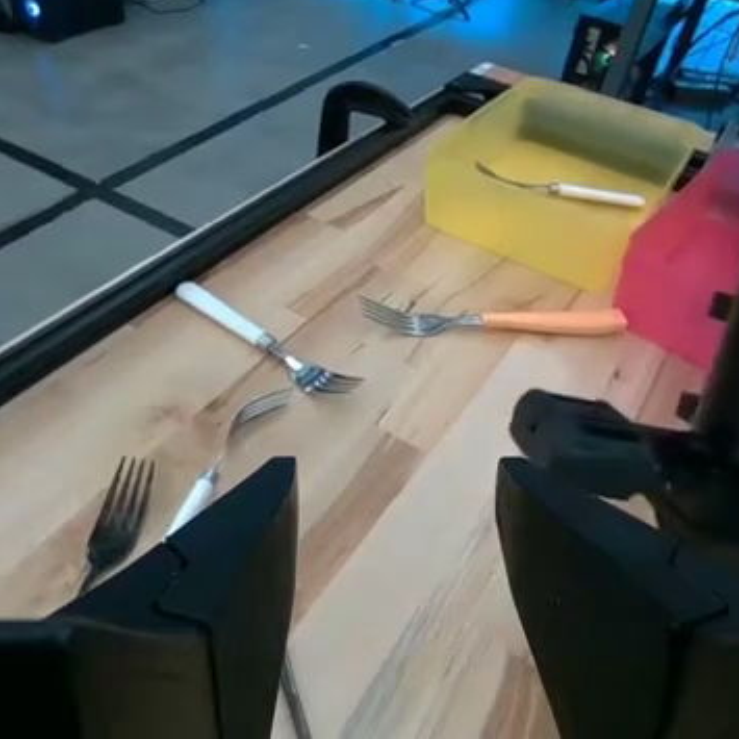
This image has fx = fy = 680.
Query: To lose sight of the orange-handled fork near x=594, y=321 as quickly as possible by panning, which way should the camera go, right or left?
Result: left
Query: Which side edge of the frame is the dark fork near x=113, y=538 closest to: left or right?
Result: left
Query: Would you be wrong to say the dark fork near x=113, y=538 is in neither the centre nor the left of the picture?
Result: yes
